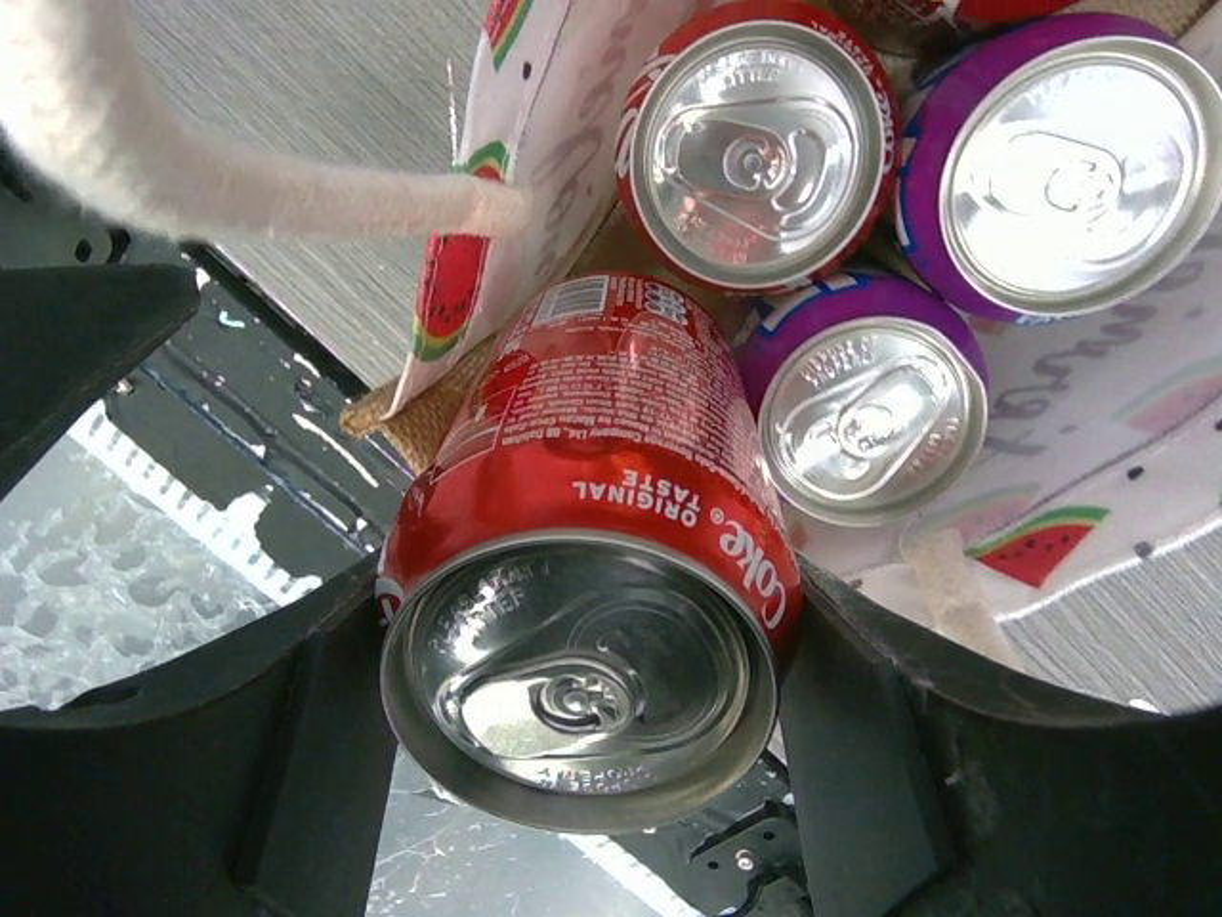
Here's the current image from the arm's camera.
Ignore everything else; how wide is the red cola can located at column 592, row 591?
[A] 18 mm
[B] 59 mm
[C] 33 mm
B
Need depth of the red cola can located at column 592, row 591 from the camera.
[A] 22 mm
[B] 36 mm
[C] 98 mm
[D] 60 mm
C
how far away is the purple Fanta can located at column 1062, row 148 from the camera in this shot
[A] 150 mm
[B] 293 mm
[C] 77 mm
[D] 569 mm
A
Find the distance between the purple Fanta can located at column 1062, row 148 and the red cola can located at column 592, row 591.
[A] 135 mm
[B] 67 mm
A
